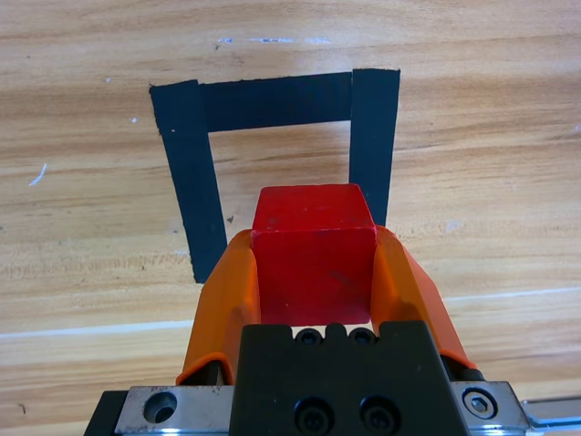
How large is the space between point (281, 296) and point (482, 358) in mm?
191

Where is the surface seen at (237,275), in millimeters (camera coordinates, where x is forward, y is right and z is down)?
(107, -16, 17)

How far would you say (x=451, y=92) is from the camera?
5.99 inches

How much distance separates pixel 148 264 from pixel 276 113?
10.3 centimetres

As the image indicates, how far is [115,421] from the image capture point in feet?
0.233

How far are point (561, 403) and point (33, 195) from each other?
0.373 meters

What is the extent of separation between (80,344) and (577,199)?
0.289m

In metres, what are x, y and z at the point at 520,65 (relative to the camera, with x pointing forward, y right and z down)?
(0.148, 0.095, -0.063)

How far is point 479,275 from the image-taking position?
20.4cm

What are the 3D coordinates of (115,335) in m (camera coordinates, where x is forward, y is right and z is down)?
(0.212, -0.104, 0.070)

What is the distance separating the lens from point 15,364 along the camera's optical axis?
0.219 metres

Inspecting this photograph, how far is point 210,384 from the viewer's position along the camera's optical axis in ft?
0.263

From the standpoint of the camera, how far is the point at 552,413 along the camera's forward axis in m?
0.265

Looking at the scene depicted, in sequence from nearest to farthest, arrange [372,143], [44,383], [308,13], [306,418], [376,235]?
[306,418]
[376,235]
[308,13]
[372,143]
[44,383]

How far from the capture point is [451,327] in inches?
3.59

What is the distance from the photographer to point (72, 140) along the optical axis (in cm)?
15.3

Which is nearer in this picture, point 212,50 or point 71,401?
point 212,50

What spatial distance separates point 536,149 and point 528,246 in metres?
0.058

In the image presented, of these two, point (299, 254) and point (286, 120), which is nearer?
point (299, 254)

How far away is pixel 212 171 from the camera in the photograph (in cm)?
16.4

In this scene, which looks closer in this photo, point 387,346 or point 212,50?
point 387,346

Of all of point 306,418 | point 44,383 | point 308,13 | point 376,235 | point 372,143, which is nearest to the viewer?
point 306,418

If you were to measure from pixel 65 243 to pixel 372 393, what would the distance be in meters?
0.173
